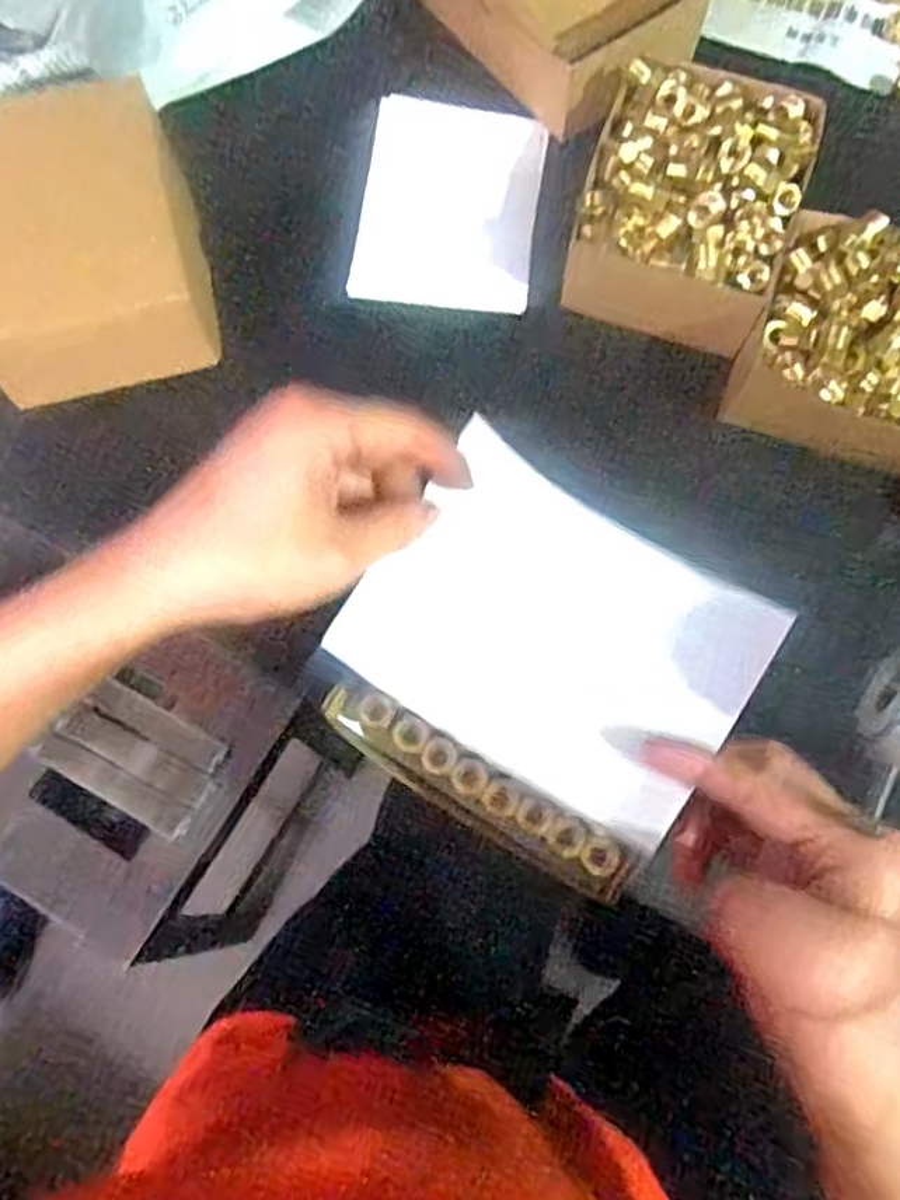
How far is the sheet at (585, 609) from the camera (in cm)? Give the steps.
Edge pixels: (407, 545), (724, 744)
True size ≈ 14.6 cm
Apparent size = sqrt((724 - 407)^2 + (744 - 545)^2) = 374 px
Focal length ≈ 830 px
Depth = focal length * true size / apparent size = 830 * 14.6 / 374 = 32.4 cm
